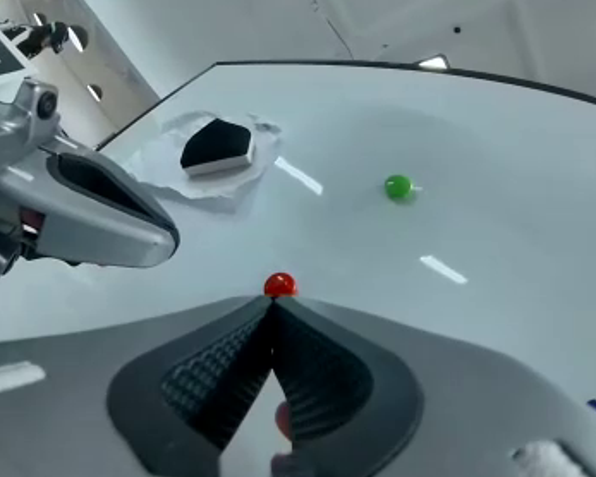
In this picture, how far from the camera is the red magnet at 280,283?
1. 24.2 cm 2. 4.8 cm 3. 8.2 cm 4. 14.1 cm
1.
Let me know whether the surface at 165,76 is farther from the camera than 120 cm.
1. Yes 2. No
1.
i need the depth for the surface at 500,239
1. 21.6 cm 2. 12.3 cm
1.
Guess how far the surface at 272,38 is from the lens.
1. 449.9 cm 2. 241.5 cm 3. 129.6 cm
2.
